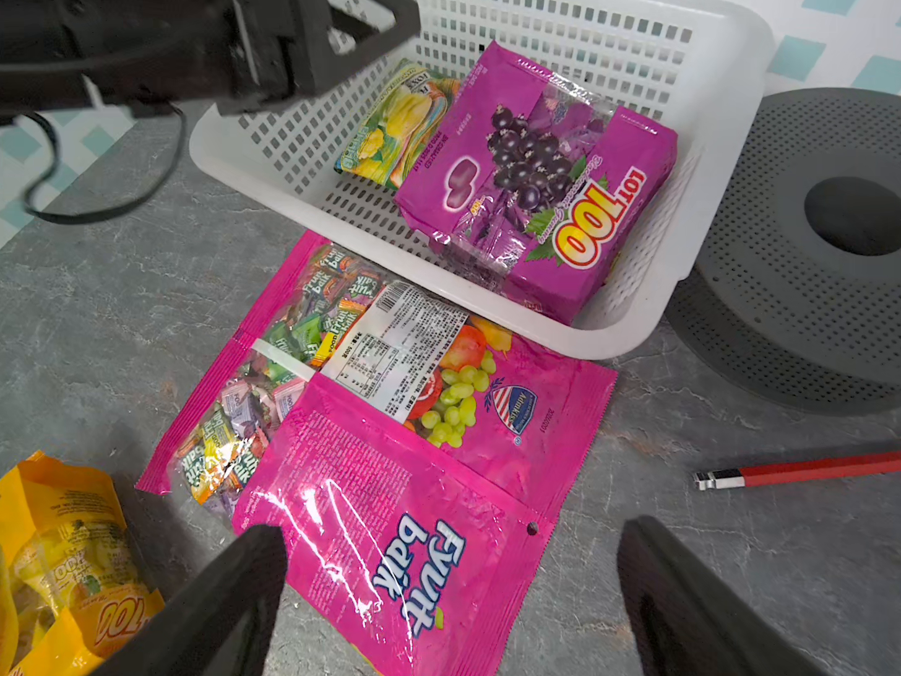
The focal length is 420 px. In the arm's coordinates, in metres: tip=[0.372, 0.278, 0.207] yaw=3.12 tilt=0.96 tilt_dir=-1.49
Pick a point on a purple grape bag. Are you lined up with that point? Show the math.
Purple grape bag: pixel (534, 176)
Where the gripper would land if lowered straight down: (493, 557)
Offset right in the picture ~ 0.039 m
Offset up in the picture ~ 0.214 m
Picture right, in the arm's axes = (cos(yaw), sin(yaw)) = (cos(3.12), sin(3.12)) = (-1.000, 0.022)
Picture up, in the arm's axes = (-sin(yaw), cos(yaw)) = (-0.022, -1.000)
Move = offset right * picture right + offset up * picture up = 0.039 * (-1.000, 0.022) + 0.214 * (-0.022, -1.000) = (-0.044, -0.213) m
New position = tip + move = (0.372, 0.278) + (-0.044, -0.213) = (0.328, 0.065) m
Distance to move = sqrt((-0.044)**2 + (-0.213)**2) = 0.217 m
Lined up (within 0.02 m)? 0.217 >= 0.02, so no
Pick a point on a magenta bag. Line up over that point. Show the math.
Magenta bag: pixel (399, 446)
Where the gripper would land if lowered straight down: (493, 557)
Offset right in the picture ~ -0.056 m
Offset up in the picture ~ 0.058 m
Picture right, in the arm's axes = (cos(yaw), sin(yaw)) = (cos(3.12), sin(3.12)) = (-1.000, 0.022)
Picture up, in the arm's axes = (-sin(yaw), cos(yaw)) = (-0.022, -1.000)
Move = offset right * picture right + offset up * picture up = -0.056 * (-1.000, 0.022) + 0.058 * (-0.022, -1.000) = (0.055, -0.059) m
New position = tip + move = (0.372, 0.278) + (0.055, -0.059) = (0.427, 0.219) m
Distance to move = sqrt(0.055**2 + (-0.059)**2) = 0.081 m
Lined up before the move (within 0.02 m)? 0.081 >= 0.02, so no
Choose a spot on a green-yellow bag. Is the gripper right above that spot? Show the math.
Green-yellow bag: pixel (399, 125)
Where the gripper would land if lowered straight down: (493, 557)
Offset right in the picture ~ -0.074 m
Offset up in the picture ~ 0.334 m
Picture right, in the arm's axes = (cos(yaw), sin(yaw)) = (cos(3.12), sin(3.12)) = (-1.000, 0.022)
Picture up, in the arm's axes = (-sin(yaw), cos(yaw)) = (-0.022, -1.000)
Move = offset right * picture right + offset up * picture up = -0.074 * (-1.000, 0.022) + 0.334 * (-0.022, -1.000) = (0.067, -0.336) m
New position = tip + move = (0.372, 0.278) + (0.067, -0.336) = (0.439, -0.058) m
Distance to move = sqrt(0.067**2 + (-0.336)**2) = 0.343 m
Lined up (within 0.02 m)? 0.343 >= 0.02, so no
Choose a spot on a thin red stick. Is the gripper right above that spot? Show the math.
Thin red stick: pixel (830, 466)
Where the gripper would land if lowered straight down: (493, 557)
Offset right in the picture ~ 0.206 m
Offset up in the picture ~ 0.047 m
Picture right, in the arm's axes = (cos(yaw), sin(yaw)) = (cos(3.12), sin(3.12)) = (-1.000, 0.022)
Picture up, in the arm's axes = (-sin(yaw), cos(yaw)) = (-0.022, -1.000)
Move = offset right * picture right + offset up * picture up = 0.206 * (-1.000, 0.022) + 0.047 * (-0.022, -1.000) = (-0.207, -0.042) m
New position = tip + move = (0.372, 0.278) + (-0.207, -0.042) = (0.165, 0.236) m
Distance to move = sqrt((-0.207)**2 + (-0.042)**2) = 0.211 m
Lined up (within 0.02 m)? 0.211 >= 0.02, so no
